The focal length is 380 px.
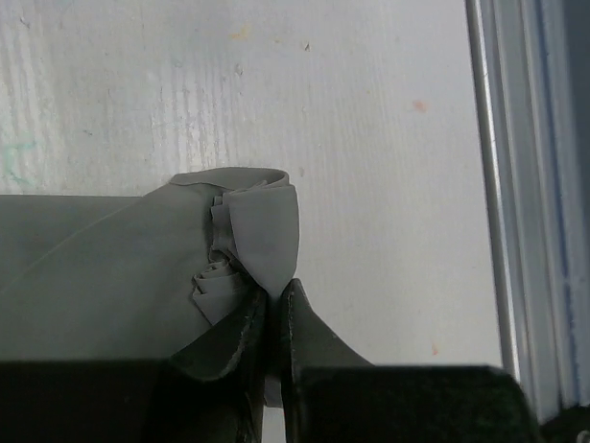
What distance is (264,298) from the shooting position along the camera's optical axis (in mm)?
119

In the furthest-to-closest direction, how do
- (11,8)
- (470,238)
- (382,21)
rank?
(470,238)
(382,21)
(11,8)

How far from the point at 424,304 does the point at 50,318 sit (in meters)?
0.165

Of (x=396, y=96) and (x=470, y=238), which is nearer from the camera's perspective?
(x=396, y=96)

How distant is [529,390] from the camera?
23.0 cm

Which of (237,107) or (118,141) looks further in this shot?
(237,107)

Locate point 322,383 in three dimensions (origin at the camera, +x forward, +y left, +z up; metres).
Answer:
(0.032, -0.002, -0.014)

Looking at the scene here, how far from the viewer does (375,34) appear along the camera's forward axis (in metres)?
0.185

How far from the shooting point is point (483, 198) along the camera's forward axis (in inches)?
8.63

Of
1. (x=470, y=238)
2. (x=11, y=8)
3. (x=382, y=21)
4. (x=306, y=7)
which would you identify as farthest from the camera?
(x=470, y=238)

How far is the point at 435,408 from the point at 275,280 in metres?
0.101

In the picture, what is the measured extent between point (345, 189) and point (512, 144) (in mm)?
129

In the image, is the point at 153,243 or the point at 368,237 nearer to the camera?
the point at 153,243

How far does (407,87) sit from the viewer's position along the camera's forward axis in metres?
0.194

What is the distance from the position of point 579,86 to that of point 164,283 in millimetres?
308

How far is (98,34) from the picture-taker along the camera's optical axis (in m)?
0.128

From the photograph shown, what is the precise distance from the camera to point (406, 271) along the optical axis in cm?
19.0

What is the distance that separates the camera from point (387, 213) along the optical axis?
0.185 m

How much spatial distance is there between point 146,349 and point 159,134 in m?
0.077

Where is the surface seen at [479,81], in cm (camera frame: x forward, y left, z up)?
(22.0, -11.0, 8.4)

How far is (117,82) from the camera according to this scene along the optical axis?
0.131 metres

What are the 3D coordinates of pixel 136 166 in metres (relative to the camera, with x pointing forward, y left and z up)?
(0.133, 0.056, 0.020)
